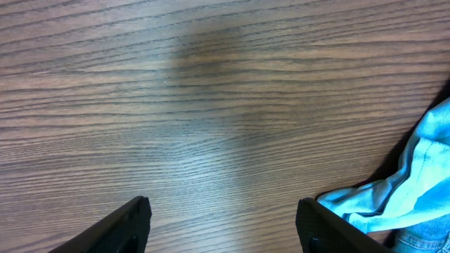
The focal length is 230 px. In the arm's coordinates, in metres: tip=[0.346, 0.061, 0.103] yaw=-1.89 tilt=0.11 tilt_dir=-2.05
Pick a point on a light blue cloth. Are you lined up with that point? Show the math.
Light blue cloth: pixel (393, 190)
Where the gripper would land: (209, 110)
Gap right in the image ~ 0.167 m
Gap up in the image ~ -0.071 m
Image right, in the arm's axes = (cos(yaw), sin(yaw)) = (cos(-1.89), sin(-1.89)) = (-0.314, -0.949)
Image up, in the arm's axes = (-sin(yaw), cos(yaw)) = (0.949, -0.314)
Move = gap right * image right + gap up * image up = 0.167 * (-0.314, -0.949) + (-0.071) * (0.949, -0.314) = (-0.120, -0.136) m
Goal = tip + move = (0.346, 0.061) + (-0.120, -0.136) = (0.226, -0.075) m
Distance to move = sqrt((-0.120)**2 + (-0.136)**2) = 0.181 m
Lined up (within 0.02 m)? 0.181 >= 0.02, so no
